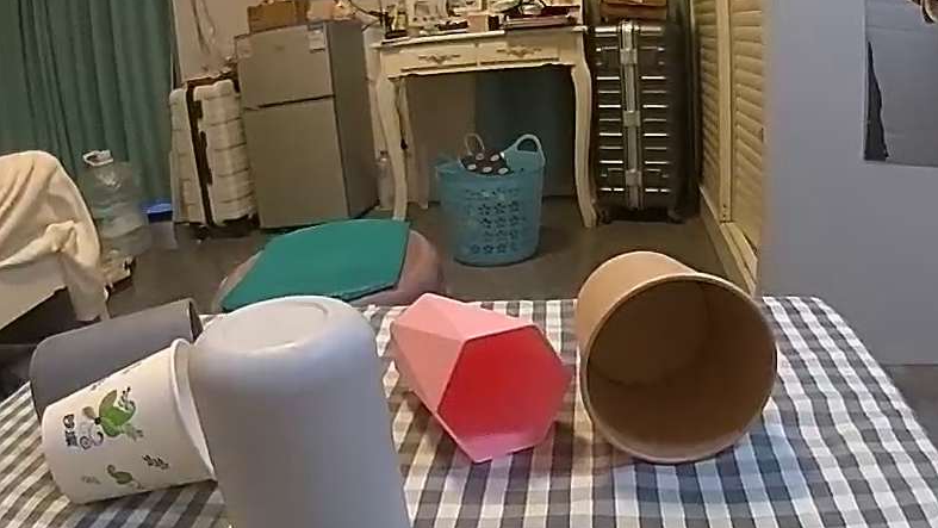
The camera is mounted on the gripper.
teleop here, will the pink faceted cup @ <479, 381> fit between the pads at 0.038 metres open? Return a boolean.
false
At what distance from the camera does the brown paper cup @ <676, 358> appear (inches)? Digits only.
14.9
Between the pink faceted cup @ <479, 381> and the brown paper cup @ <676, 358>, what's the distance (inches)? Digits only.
4.5
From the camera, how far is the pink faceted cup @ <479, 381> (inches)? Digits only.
12.8
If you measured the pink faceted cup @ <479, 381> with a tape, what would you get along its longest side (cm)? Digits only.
9.6
